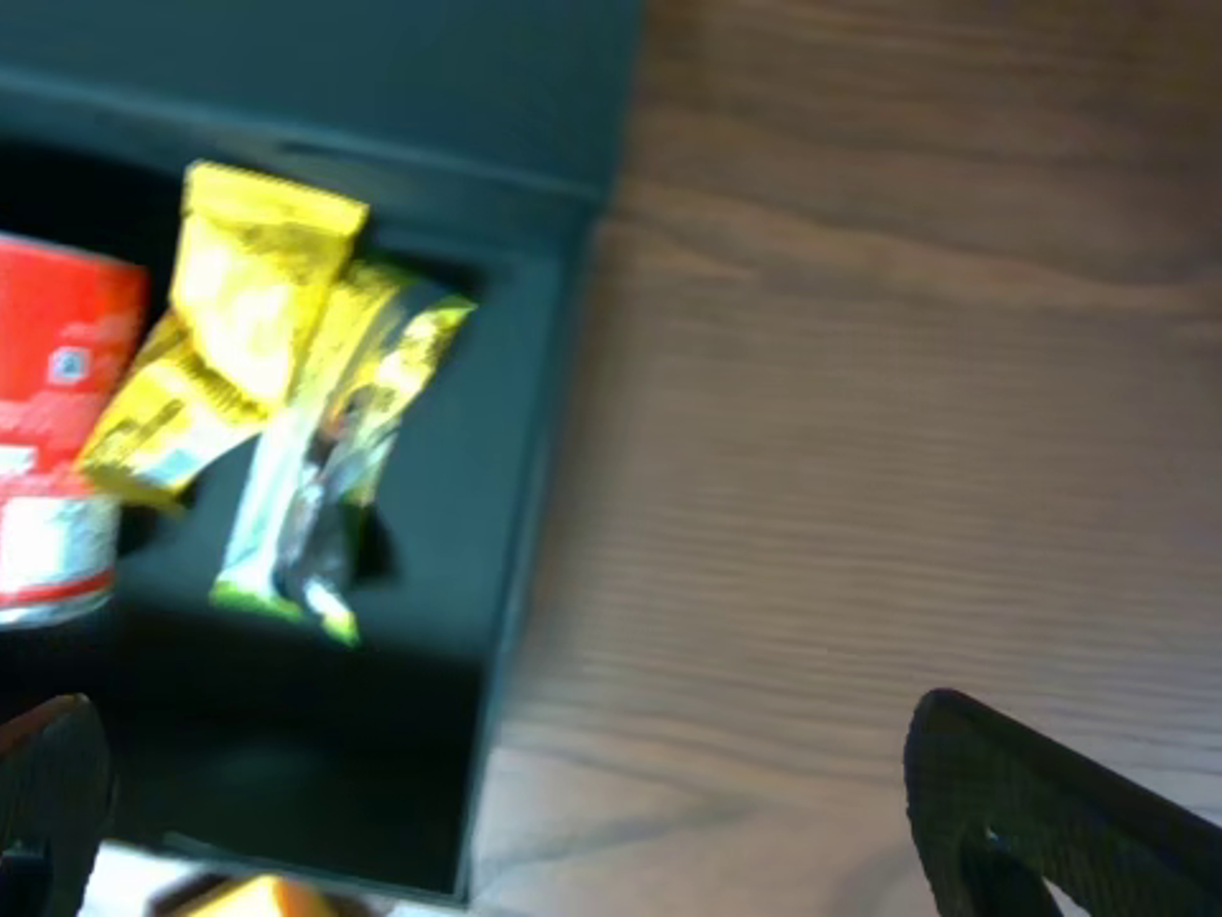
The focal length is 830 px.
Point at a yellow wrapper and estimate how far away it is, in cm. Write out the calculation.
Position in the image: (266, 238)
Edge pixels: (180, 248), (323, 309)
Size in the image = sqrt((323 - 180)^2 + (309 - 248)^2) = 155 px
Physical size ≈ 4.3 cm
Depth = focal length * physical size / size in the image = 830 * 4.3 / 155 = 23.0 cm
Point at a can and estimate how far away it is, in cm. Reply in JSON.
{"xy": [1, 314], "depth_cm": 20.5}
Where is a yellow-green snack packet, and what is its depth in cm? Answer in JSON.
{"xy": [329, 436], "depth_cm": 23.7}
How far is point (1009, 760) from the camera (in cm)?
7.6
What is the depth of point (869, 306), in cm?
27.1
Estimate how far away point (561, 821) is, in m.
0.290
